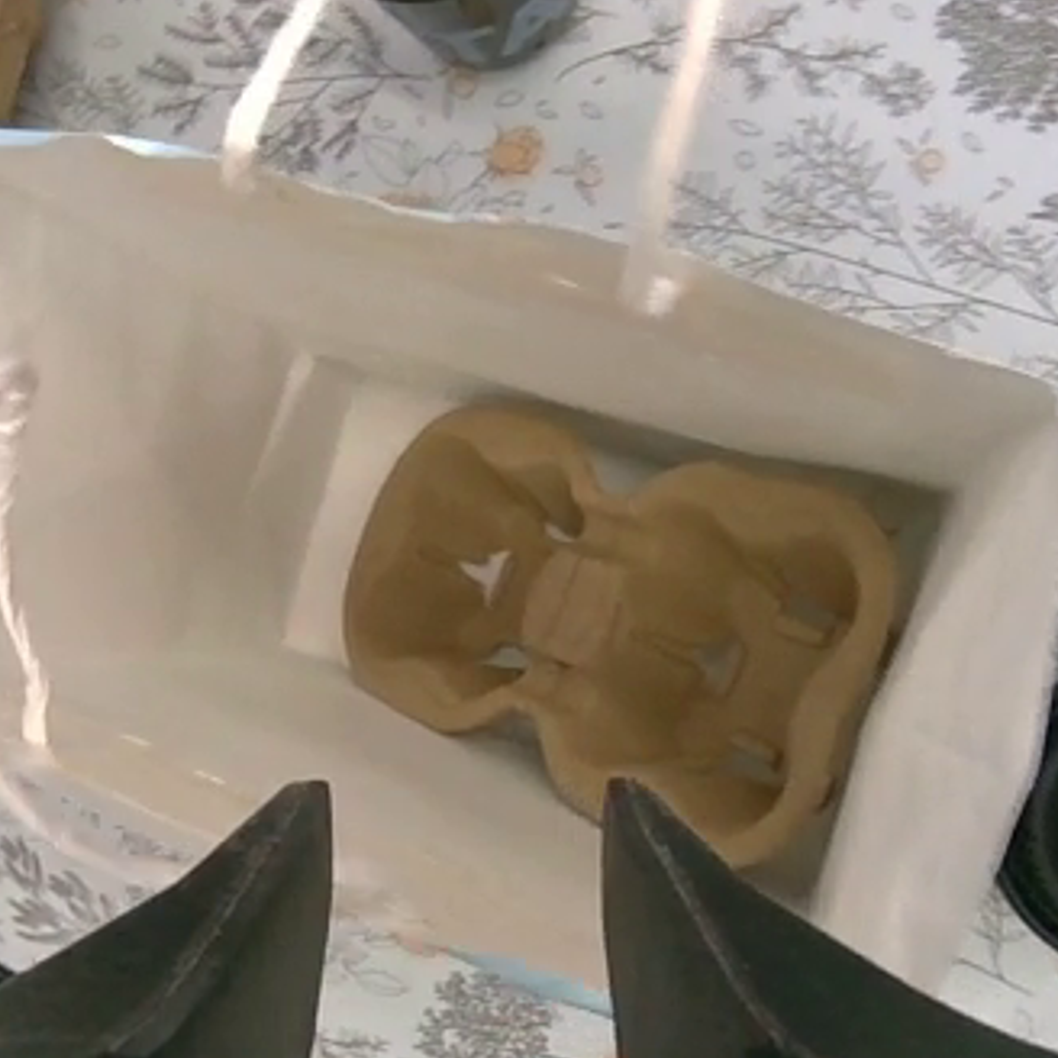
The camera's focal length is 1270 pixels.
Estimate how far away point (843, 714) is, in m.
0.304
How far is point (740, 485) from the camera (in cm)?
34.4
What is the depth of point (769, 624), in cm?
38.4
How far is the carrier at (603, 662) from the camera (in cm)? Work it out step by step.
True size ≈ 9.8 cm
Edges: (561, 791), (666, 469)
Apparent size = √((666 - 561)² + (791 - 469)²) = 339 px
Distance = focal length × true size / apparent size = 1270 × 9.8 / 339 = 36.7 cm
